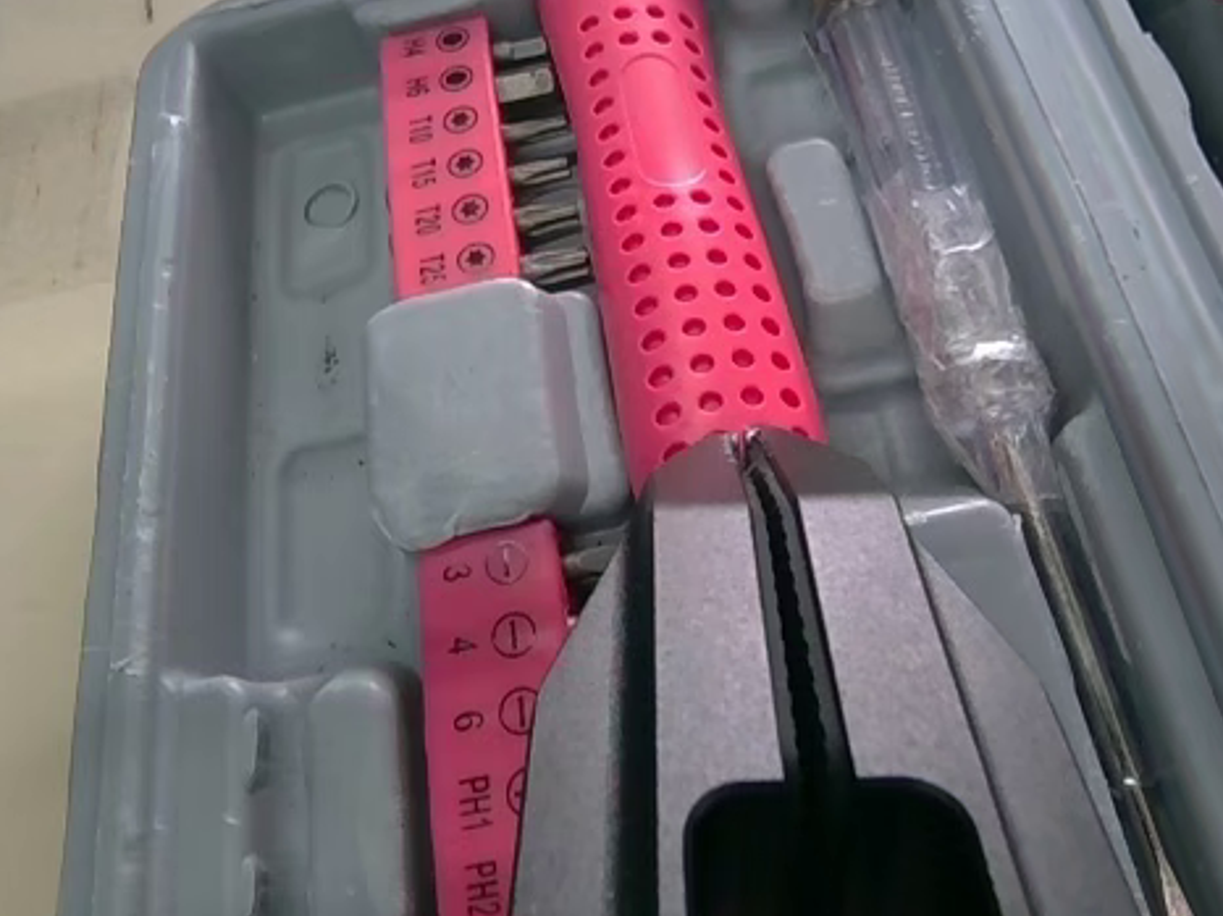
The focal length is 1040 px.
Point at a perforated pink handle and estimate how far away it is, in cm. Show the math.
Pixel: (702, 339)
Endpoints: (589, 229), (746, 184)
Apparent span = sqrt((746 - 589)^2 + (229 - 184)^2) = 163 px
Physical span: about 2.0 cm
Depth = focal length * physical span / apparent span = 1040 * 2.0 / 163 = 12.8 cm
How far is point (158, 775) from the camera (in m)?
0.108
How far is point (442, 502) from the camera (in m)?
0.114
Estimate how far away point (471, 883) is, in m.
0.099
